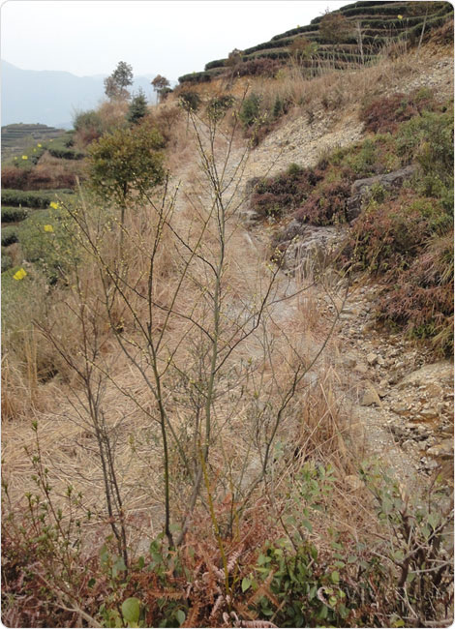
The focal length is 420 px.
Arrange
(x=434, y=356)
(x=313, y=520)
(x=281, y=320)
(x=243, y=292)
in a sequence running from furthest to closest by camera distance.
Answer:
1. (x=243, y=292)
2. (x=281, y=320)
3. (x=434, y=356)
4. (x=313, y=520)

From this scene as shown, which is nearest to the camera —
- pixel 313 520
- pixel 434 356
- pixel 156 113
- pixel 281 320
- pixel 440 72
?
pixel 313 520

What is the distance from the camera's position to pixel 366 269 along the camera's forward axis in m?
3.86

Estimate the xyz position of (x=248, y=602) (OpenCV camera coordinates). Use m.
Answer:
(0.05, 0.67, 0.97)

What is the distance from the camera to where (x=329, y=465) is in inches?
52.3

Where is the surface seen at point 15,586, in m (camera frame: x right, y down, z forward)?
(-0.62, 0.80, 1.24)

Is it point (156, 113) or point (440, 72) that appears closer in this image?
point (440, 72)

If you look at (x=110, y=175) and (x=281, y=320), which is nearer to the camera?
(x=281, y=320)

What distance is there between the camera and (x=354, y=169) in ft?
17.5

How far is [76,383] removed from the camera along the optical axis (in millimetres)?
2848

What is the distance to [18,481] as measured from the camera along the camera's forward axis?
2174mm

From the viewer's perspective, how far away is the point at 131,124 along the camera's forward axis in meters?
12.2

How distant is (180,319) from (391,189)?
9.09ft

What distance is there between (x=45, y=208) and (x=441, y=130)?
338 inches

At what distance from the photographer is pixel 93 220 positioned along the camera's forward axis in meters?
4.52

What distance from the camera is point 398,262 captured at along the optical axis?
3568mm

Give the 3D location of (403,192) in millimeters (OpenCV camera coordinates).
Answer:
(1830, -1276, 4367)

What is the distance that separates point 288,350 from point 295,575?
5.77 ft

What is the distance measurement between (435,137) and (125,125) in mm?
9966

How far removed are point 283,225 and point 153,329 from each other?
2.94 meters

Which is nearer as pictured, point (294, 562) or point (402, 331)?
point (294, 562)

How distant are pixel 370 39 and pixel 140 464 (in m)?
12.1

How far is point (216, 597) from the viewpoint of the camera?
1.11 metres
